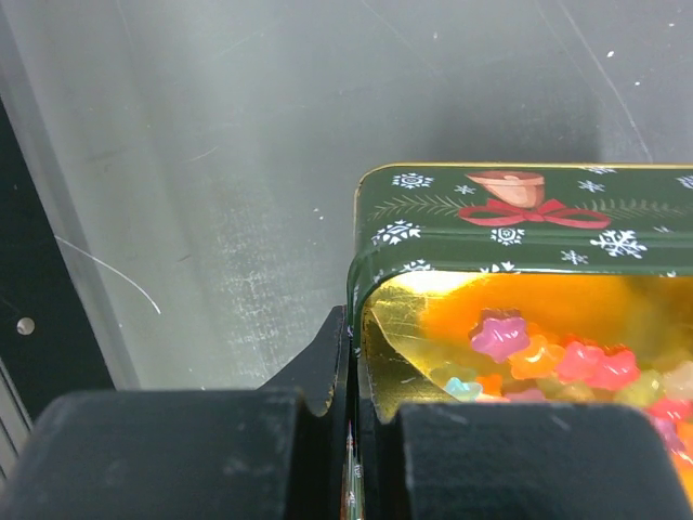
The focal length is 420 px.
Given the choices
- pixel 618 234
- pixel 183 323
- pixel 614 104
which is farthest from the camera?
pixel 183 323

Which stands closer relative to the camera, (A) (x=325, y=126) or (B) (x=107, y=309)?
(A) (x=325, y=126)

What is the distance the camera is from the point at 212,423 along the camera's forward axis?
3.3 centimetres

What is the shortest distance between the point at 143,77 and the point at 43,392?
0.544ft

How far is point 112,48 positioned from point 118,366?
0.612 feet

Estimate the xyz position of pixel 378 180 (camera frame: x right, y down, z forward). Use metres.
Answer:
(0.008, -0.025, 0.133)

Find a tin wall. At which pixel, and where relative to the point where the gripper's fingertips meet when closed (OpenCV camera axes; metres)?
[357, 325], offset (0.000, -0.003, -0.045)

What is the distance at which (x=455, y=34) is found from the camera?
0.690ft

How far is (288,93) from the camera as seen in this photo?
0.221m

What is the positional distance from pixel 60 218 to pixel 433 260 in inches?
9.37

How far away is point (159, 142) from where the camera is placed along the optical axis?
23.0 cm

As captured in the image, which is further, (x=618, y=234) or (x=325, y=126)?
(x=325, y=126)

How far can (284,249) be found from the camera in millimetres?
243

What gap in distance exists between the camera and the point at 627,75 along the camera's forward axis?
0.212m

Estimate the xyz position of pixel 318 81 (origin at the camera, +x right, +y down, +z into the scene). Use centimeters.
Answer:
(-1.7, -9.3, 21.9)

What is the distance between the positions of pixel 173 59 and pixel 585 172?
20.3cm

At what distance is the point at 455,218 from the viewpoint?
11.3cm

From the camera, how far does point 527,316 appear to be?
6.60 inches
